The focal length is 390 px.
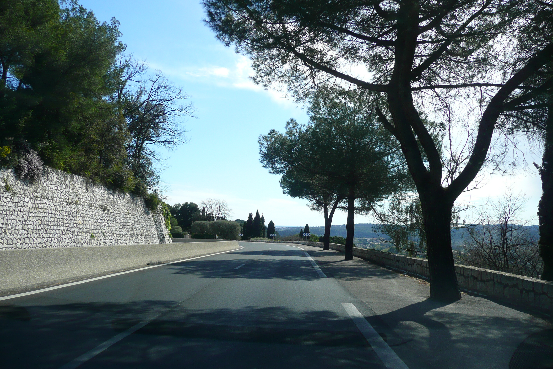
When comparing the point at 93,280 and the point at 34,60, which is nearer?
the point at 93,280

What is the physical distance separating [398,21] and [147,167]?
28034 millimetres

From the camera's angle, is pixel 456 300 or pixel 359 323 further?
pixel 456 300

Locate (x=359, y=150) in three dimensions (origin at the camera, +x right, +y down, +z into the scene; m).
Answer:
(3.88, -1.57, 18.06)

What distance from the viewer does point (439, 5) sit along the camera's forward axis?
8656 mm

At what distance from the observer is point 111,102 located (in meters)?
23.8

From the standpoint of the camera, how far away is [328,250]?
35844 mm

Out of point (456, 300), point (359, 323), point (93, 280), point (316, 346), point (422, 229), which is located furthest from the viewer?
point (422, 229)

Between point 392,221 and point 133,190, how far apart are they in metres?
19.1

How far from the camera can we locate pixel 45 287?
29.4 ft

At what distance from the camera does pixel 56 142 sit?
59.7 feet

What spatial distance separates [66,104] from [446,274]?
1641cm

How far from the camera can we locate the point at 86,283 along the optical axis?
9.88 meters

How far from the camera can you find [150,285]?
9797mm

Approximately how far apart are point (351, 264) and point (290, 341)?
14.6 m

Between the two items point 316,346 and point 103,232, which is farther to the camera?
point 103,232

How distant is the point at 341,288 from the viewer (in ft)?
33.8

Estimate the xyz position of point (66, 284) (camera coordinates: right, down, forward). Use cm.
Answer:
(-517, 247, 953)

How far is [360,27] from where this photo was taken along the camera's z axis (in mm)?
9875

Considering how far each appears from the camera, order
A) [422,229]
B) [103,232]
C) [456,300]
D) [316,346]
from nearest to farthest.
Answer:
[316,346] → [456,300] → [422,229] → [103,232]

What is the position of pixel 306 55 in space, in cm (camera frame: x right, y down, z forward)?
(82, -349, 1047)

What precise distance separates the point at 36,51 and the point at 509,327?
1792cm

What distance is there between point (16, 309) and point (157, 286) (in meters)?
3.48
